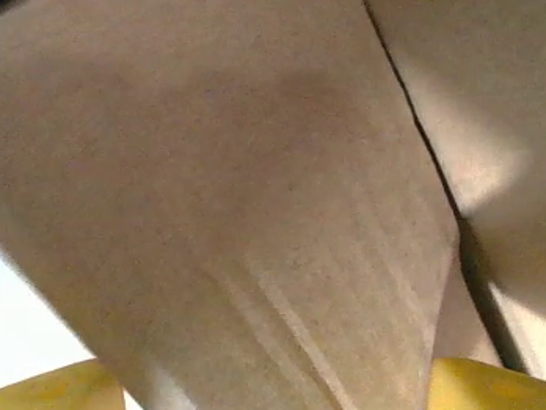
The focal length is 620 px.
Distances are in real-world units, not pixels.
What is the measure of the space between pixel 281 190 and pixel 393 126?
21mm

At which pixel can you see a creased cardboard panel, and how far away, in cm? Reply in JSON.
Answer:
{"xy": [217, 173], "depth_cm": 7.2}

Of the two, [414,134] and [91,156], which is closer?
[91,156]

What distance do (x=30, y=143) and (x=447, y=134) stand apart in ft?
0.186

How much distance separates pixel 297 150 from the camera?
3.06 inches

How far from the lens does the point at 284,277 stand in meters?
0.079

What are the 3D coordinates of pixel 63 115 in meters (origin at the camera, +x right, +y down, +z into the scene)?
(-0.021, -0.009, 0.062)

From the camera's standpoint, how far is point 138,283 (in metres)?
0.072

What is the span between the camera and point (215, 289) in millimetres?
75

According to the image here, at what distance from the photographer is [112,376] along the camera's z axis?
8.8cm

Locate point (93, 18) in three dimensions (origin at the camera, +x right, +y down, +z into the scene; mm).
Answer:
(-18, -19, 61)

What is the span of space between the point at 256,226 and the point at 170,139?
1.6 cm

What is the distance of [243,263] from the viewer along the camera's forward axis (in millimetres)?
76

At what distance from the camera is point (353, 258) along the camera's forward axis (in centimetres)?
8.5

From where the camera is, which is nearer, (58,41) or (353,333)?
(58,41)

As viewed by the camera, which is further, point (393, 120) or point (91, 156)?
point (393, 120)

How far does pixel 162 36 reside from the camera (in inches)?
2.58
